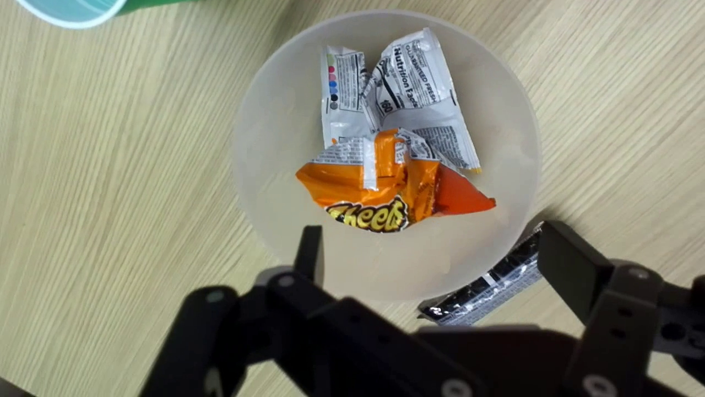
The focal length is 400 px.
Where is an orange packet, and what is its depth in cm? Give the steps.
Position in the image: (383, 182)
Edges: (382, 132), (404, 228)
Size in pixels = sqrt((404 - 382)**2 + (228 - 132)**2) = 98 px
Physical size ~ 6.4 cm
Depth = focal length * physical size / size in pixels = 400 * 6.4 / 98 = 26.1 cm
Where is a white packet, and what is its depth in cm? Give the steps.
Position in the image: (410, 98)
Edges: (371, 126), (456, 98)
Size in pixels = sqrt((456 - 371)**2 + (126 - 98)**2) = 89 px
Physical size ~ 6.0 cm
Depth = focal length * physical size / size in pixels = 400 * 6.0 / 89 = 27.0 cm
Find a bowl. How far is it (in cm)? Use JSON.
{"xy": [415, 263], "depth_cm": 31.8}
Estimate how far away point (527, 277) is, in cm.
34.4
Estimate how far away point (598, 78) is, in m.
0.294
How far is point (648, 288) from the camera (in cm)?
10.5
